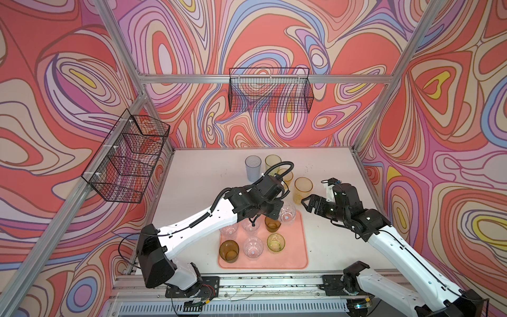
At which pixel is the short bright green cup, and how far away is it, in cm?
(276, 242), 85.0 cm
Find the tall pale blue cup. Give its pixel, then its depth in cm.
(253, 163), 104.4 cm
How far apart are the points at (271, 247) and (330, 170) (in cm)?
57.4
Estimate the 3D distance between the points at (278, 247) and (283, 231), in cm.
7.9
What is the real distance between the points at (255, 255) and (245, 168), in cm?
41.7
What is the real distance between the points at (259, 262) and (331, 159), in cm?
74.7
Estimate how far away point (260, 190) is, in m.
0.55
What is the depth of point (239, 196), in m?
0.51
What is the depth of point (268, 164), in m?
0.97
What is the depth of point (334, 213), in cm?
64.8
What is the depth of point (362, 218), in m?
0.54
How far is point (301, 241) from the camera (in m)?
0.86
